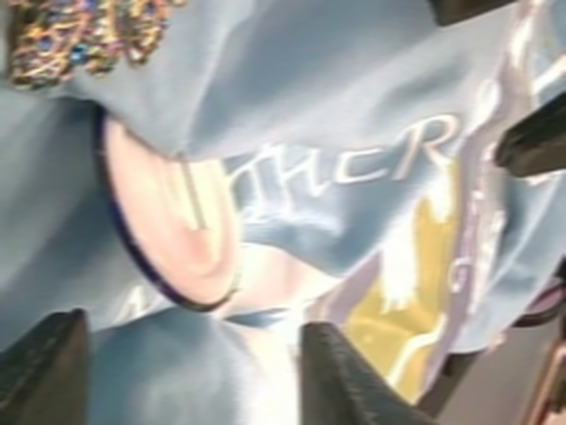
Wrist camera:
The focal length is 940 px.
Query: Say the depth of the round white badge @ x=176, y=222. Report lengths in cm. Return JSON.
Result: {"estimate_cm": 15.6}
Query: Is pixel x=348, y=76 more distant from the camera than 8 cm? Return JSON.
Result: {"estimate": true}
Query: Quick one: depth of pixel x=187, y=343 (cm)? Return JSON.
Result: {"estimate_cm": 18.6}
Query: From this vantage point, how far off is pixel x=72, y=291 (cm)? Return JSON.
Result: {"estimate_cm": 17.0}
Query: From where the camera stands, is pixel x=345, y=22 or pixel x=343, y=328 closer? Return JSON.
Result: {"estimate": "pixel x=345, y=22"}
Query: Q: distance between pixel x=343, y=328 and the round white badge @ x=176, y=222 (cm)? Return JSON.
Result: {"estimate_cm": 13.8}
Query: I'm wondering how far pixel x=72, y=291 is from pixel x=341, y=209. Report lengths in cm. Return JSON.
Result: {"estimate_cm": 6.1}
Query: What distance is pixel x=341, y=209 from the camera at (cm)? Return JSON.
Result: {"estimate_cm": 20.1}
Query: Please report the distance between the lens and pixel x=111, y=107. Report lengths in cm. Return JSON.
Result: {"estimate_cm": 14.3}
